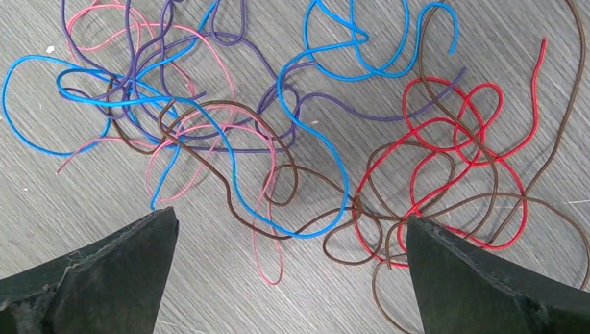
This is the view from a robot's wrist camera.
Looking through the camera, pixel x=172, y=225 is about 15.1 cm away.
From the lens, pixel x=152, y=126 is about 26.3 cm away.
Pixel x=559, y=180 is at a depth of 23.6 cm.
